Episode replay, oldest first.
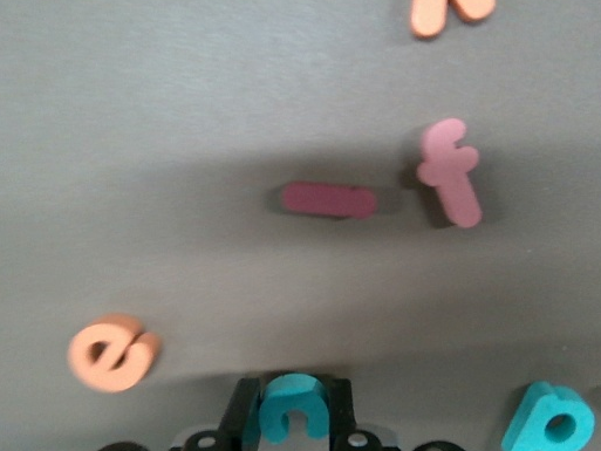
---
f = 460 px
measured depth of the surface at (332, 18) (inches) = 5
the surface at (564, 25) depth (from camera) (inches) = 5
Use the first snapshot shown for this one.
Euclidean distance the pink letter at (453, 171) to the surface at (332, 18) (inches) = 2
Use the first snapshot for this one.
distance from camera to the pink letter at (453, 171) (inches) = 5
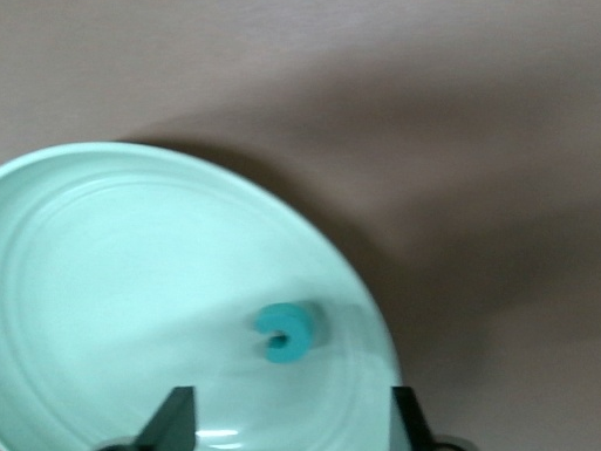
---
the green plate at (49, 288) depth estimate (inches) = 8
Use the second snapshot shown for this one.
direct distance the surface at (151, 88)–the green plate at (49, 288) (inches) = 4
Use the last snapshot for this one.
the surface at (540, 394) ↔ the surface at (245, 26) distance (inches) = 7
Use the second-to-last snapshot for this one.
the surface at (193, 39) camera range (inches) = 5
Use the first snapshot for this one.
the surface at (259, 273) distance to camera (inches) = 6
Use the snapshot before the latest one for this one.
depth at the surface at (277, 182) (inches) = 6
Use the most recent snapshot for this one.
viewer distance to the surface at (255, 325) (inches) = 7
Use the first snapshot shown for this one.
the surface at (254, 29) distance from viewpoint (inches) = 5
